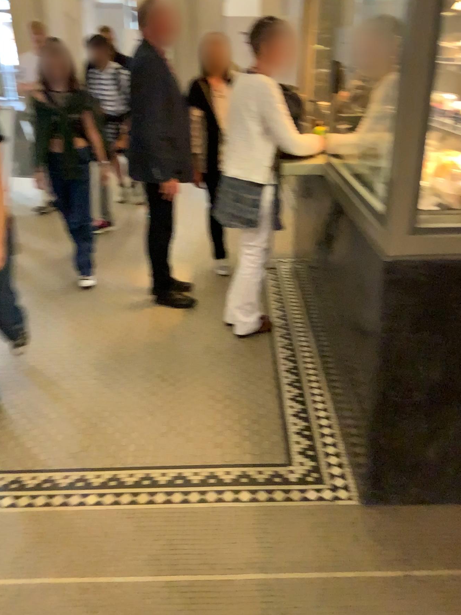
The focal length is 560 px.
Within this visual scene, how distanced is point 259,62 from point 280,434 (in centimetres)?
171

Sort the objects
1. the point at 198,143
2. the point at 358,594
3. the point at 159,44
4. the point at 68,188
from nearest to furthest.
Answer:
the point at 358,594, the point at 159,44, the point at 198,143, the point at 68,188

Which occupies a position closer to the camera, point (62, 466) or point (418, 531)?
point (418, 531)

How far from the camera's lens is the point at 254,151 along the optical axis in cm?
268

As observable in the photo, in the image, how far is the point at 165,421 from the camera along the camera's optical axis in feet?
8.16

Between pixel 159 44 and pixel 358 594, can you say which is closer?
pixel 358 594

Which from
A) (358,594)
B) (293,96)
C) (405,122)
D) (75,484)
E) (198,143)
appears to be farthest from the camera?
(198,143)

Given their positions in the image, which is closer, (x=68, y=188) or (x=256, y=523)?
(x=256, y=523)

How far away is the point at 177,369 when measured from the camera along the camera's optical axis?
2.89m

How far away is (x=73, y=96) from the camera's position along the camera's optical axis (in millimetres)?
3847

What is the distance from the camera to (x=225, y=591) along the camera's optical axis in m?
1.70

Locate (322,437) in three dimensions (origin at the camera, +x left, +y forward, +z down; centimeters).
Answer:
(-38, 233, 54)

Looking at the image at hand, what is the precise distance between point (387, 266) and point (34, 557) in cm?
146

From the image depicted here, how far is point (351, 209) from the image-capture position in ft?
6.38

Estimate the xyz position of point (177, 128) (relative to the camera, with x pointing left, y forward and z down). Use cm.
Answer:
(30, 317, -103)

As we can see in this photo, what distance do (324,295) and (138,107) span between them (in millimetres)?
1530

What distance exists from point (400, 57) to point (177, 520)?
1.61 metres

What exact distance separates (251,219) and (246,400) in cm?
90

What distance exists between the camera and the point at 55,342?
3167mm

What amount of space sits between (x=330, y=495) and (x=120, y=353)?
1.46 metres

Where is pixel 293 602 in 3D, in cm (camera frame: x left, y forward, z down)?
(-19, 166, 88)

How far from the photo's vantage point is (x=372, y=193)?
195cm

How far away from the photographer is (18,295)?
2.78 metres
